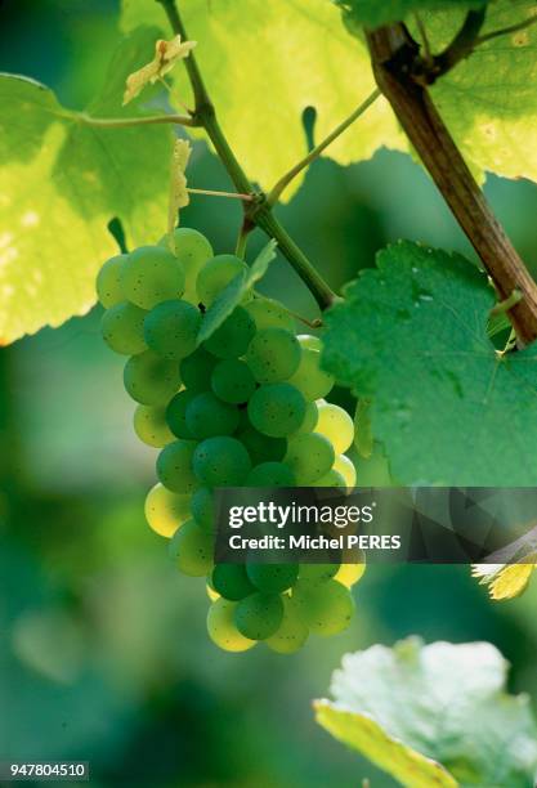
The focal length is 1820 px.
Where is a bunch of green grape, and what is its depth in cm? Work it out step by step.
Pixel: (228, 429)
Edge pixels: (166, 240), (298, 645)
Size in the image = √((298 − 166)² + (645 − 240)²) = 426 px
True size ≈ 11.0 cm
Depth = focal length × true size ÷ size in the image = 1820 × 11.0 ÷ 426 = 47.0 cm
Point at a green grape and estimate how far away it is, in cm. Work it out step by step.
Pixel: (189, 256)
Edge pixels: (186, 227), (196, 303)
Size in the image = √((196 − 186)² + (303 − 227)²) = 77 px
True size ≈ 2.0 cm
Depth = focal length × true size ÷ size in the image = 1820 × 2.0 ÷ 77 = 47.3 cm
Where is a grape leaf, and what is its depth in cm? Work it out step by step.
Pixel: (236, 292)
Edge pixels: (197, 343), (274, 241)
Size in the image = √((274 − 197)² + (343 − 241)²) = 128 px
True size ≈ 3.1 cm
Depth = focal length × true size ÷ size in the image = 1820 × 3.1 ÷ 128 = 44.1 cm
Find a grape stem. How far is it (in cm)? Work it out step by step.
Pixel: (320, 148)
Edge pixels: (267, 201), (379, 90)
Size in the image = √((379 − 267)² + (201 − 90)²) = 158 px
True size ≈ 4.1 cm
Depth = focal length × true size ÷ size in the image = 1820 × 4.1 ÷ 158 = 47.2 cm
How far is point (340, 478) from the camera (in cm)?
48.5
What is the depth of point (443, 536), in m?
0.474
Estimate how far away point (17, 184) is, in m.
0.570
